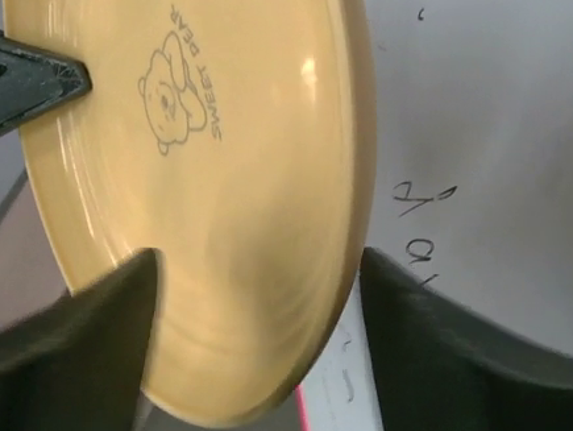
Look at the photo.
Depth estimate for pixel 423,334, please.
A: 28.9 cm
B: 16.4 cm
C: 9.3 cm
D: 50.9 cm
C
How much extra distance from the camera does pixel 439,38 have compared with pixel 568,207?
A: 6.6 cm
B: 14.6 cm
A
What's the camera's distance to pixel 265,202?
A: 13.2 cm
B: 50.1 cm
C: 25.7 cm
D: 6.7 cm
A
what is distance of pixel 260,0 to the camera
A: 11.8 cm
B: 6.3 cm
A
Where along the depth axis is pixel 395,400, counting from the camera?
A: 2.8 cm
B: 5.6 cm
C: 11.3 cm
C
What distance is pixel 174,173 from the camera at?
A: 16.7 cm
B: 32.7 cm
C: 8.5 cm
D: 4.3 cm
A
